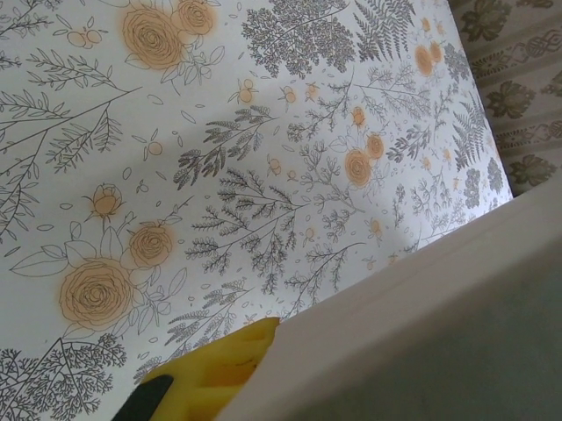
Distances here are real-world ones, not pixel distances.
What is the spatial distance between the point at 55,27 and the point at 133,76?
0.154 ft

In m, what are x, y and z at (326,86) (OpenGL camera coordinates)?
(0.042, 0.123, -0.338)

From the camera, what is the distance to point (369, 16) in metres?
0.390

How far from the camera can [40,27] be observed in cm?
19.5

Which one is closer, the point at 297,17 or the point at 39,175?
the point at 39,175

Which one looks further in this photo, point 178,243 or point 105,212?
point 178,243

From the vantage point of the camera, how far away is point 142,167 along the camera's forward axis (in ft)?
0.736

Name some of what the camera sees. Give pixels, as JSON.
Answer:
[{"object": "cardboard panel", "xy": [421, 333]}]

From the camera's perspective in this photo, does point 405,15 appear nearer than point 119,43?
No

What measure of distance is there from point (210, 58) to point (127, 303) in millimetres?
187

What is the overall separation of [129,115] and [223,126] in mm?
68

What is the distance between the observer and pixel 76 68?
0.672ft

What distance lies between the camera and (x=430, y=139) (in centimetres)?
45.2

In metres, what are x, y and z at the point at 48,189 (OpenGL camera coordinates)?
(-0.133, 0.012, -0.192)

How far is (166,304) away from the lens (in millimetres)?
227

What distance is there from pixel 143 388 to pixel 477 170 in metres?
0.584

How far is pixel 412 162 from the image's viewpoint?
1.381ft

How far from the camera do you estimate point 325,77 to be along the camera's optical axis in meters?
0.338
